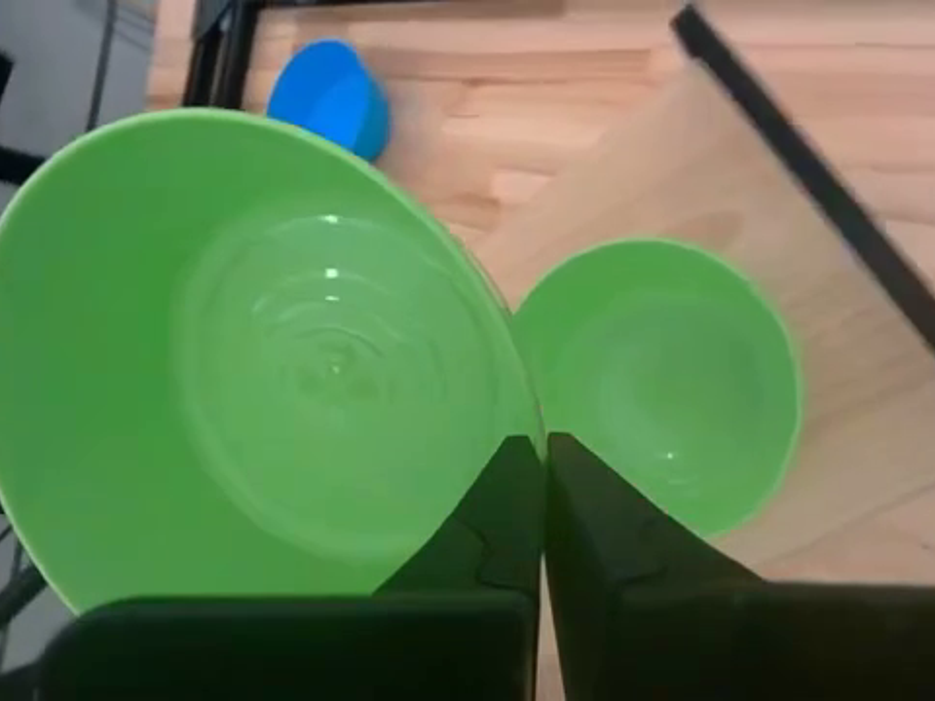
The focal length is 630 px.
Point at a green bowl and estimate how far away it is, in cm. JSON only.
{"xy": [651, 333], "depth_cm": 26.8}
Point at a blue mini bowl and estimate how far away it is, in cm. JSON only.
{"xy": [328, 98], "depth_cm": 56.8}
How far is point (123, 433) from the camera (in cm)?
14.8
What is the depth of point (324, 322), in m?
0.149
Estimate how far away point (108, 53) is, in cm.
241.7
